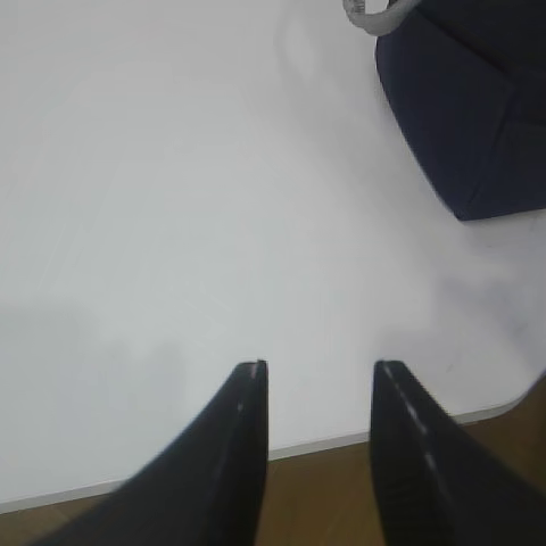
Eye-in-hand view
The distance from the fingertips to the navy fabric at pixel (495,84) is twenty-five centimetres.
The grey webbing handle is located twenty-nine centimetres from the end effector's fingertips.
